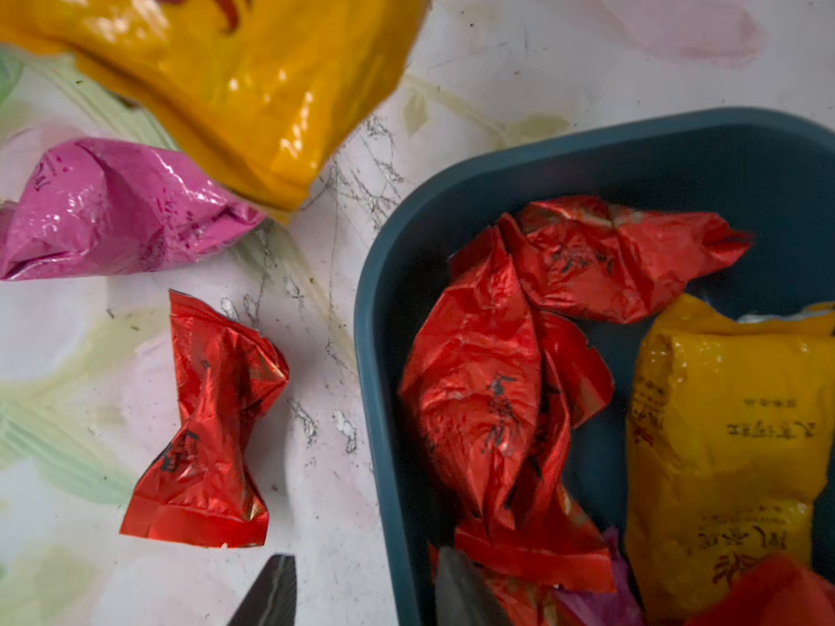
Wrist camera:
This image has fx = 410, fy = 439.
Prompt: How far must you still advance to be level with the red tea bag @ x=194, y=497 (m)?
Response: 0.056 m

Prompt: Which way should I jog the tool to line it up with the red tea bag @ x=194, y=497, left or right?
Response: Left

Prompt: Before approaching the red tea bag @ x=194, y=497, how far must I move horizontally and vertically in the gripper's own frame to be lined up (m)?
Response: 0.067 m to the left; 0.036 m down

